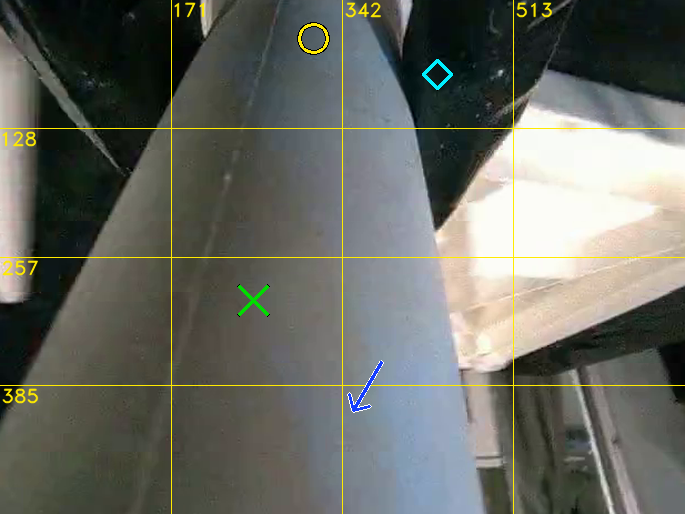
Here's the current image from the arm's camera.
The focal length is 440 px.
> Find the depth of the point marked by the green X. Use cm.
4.4 centimetres
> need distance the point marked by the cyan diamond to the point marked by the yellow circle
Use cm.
2.1 centimetres
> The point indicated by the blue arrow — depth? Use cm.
4.0 centimetres
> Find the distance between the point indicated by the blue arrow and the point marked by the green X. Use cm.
1.4 centimetres
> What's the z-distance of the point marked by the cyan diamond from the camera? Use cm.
6.5 centimetres
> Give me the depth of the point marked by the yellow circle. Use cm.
7.0 centimetres
